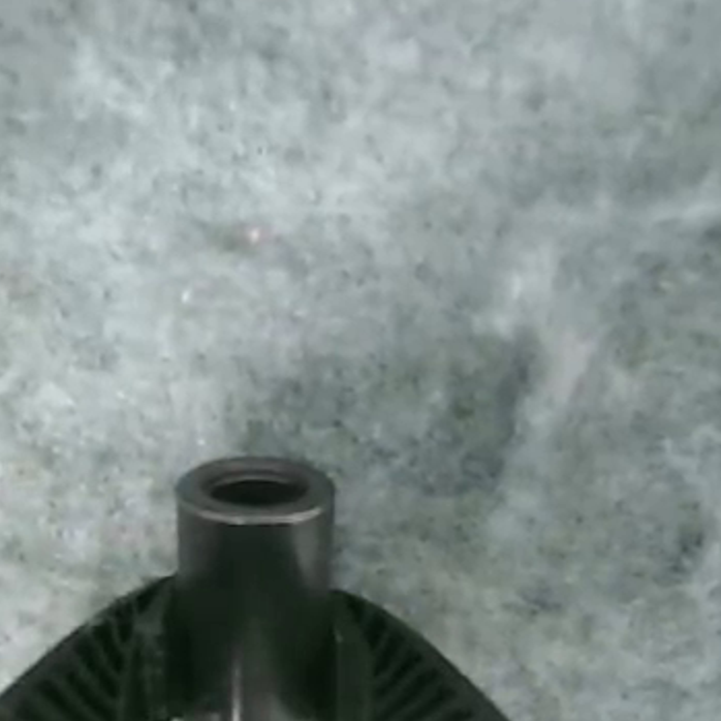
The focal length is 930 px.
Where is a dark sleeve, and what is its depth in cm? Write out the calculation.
Location: (251, 556)
Edge pixels: (178, 616), (331, 614)
Size in pixels = √((331 - 178)² + (616 - 614)²) = 153 px
Actual size ≈ 1.9 cm
Depth = focal length × actual size / size in pixels = 930 × 1.9 / 153 = 11.5 cm
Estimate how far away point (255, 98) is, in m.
0.122
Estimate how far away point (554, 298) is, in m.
0.127
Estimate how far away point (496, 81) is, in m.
0.122
